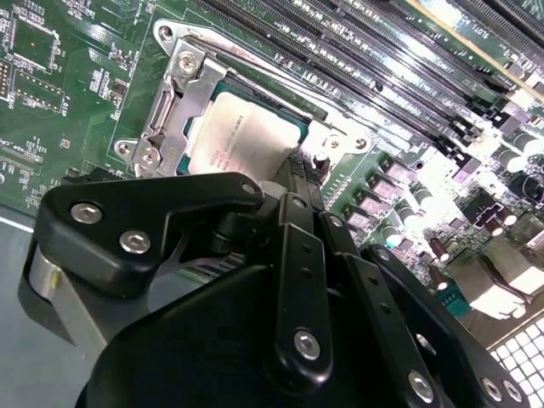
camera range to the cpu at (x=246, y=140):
5.8 inches
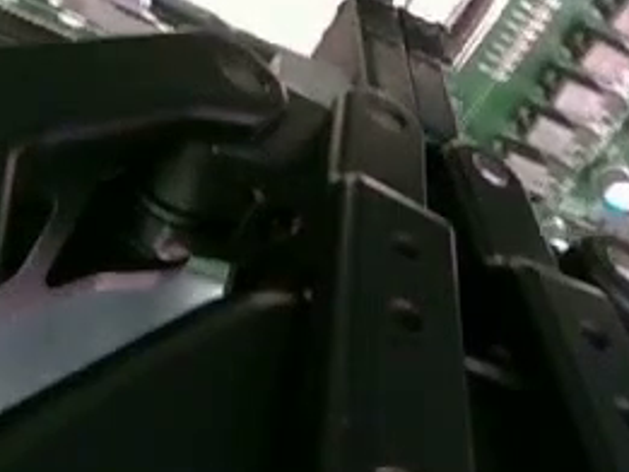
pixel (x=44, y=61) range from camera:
3.7 inches
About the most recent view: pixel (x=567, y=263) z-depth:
4.8 inches
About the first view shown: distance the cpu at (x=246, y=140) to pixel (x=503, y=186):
5.1 inches
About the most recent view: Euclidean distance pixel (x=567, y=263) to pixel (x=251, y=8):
3.6 inches
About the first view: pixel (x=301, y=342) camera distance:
2.5 inches
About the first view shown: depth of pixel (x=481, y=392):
2.9 inches
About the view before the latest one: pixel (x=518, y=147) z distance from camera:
5.9 inches
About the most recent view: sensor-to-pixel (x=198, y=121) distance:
4.0 inches
